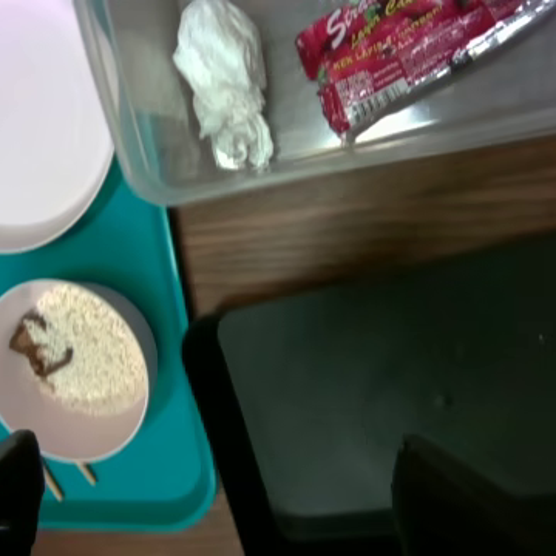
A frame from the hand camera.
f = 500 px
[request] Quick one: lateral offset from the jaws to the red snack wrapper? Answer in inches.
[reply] 3.3 inches to the right
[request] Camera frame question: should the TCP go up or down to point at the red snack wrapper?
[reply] up
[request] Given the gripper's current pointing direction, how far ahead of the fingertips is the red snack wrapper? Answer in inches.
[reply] around 8.0 inches
